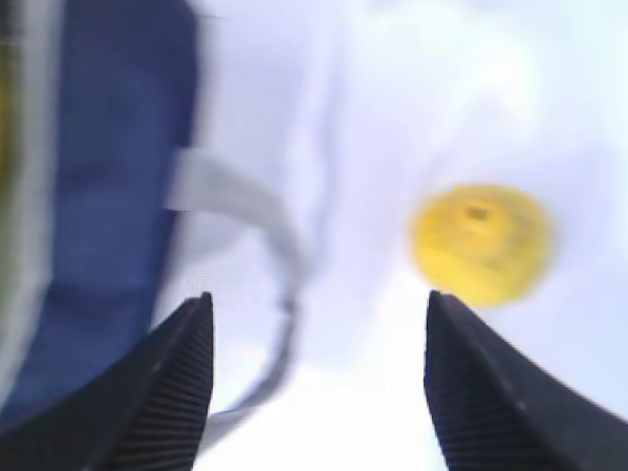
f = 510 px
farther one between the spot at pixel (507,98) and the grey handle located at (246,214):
grey handle located at (246,214)
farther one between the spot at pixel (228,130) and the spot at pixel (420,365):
spot at pixel (228,130)
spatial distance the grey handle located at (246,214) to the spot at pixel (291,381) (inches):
5
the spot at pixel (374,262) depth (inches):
13
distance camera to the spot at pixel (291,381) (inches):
14
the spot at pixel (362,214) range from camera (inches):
13
